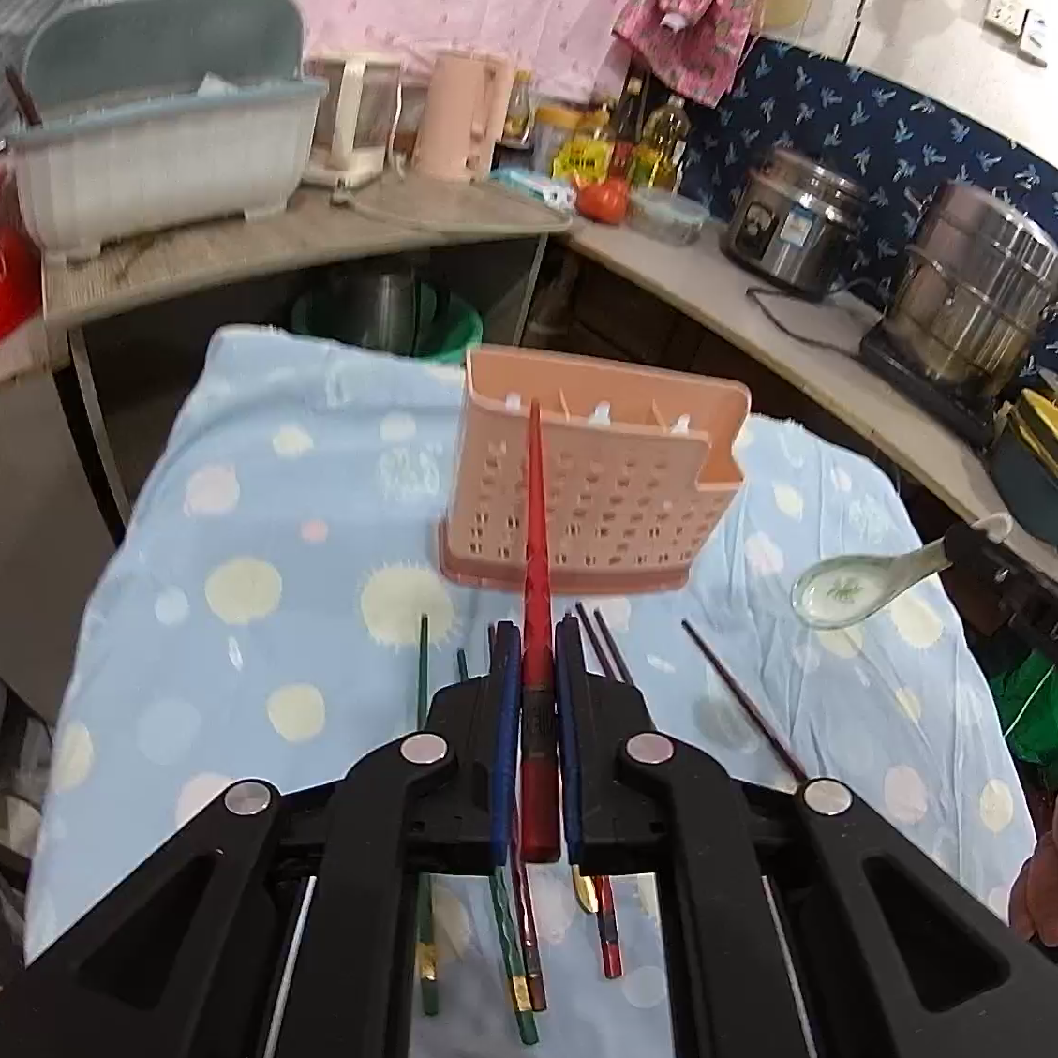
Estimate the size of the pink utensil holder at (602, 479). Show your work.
Real span ≈ 16.0 cm
Opposite edges: (576, 594), (613, 362)
Span in the image = √((613 - 576)² + (594 - 362)²) = 235 px
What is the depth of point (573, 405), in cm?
36.9
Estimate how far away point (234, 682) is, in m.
0.29
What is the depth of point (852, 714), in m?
0.36
